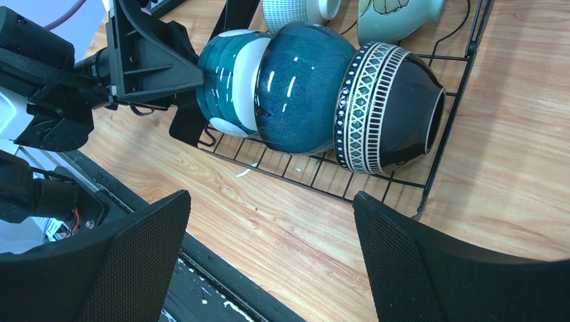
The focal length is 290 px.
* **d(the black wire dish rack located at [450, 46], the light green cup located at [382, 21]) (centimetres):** 10.2
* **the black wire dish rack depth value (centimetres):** 29.5
